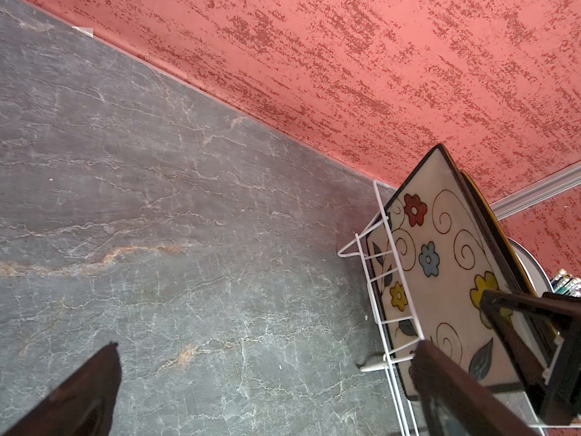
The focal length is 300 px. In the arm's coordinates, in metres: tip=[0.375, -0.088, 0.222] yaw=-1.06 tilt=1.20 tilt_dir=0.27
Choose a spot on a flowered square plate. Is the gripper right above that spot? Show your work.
Flowered square plate: pixel (458, 260)
Going straight down, the gripper lands at: (119, 409)
Error right in the image: about 0.252 m
Error up in the image: about 0.111 m
Image right, in the arm's axes = (cos(yaw), sin(yaw)) = (cos(-1.06), sin(-1.06)) = (0.489, -0.872)
Image up, in the arm's axes = (-sin(yaw), cos(yaw)) = (0.872, 0.489)
Move = error right * image right + error up * image up = 0.252 * (0.489, -0.872) + 0.111 * (0.872, 0.489) = (0.220, -0.165) m
Goal = tip + move = (0.375, -0.088) + (0.220, -0.165) = (0.595, -0.253) m
Distance to move = sqrt(0.220^2 + (-0.165)^2) = 0.275 m
Lined up (within 0.02 m)? 0.275 >= 0.02, so no
